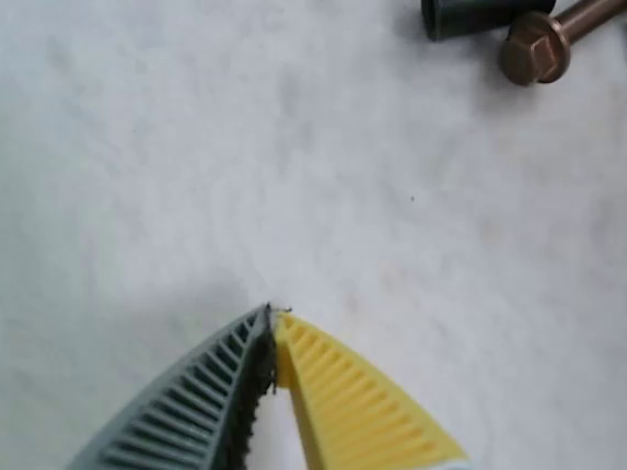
Work out how far the spot at pixel (26, 139) is from the camera's viewpoint. Reply in plain English. Answer: 0.137 m or so.
Camera distance of the sleeve located at (487, 6)? Reply in plain English. Answer: Depth: 0.128 m.
So how far away from us is the spot at pixel (25, 298) in this picture? Reply in plain English. Answer: Depth: 0.133 m.
Quick one: depth of the spot at pixel (457, 12)? Reply in plain English. Answer: Approximately 0.129 m.
I'd like the distance from the camera to the spot at pixel (465, 214). Reply in plain English. Answer: Estimated at 0.134 m.
How much is the distance from the sleeve located at (487, 6) to the spot at pixel (465, 214)? Reply in plain English. Answer: Around 0.053 m, point to point.
What is the depth value of the spot at pixel (331, 38)? Reply in plain English. Answer: Somewhere near 0.139 m.
Find the depth of the spot at pixel (65, 459). Reply in plain English. Answer: The depth is 0.129 m.
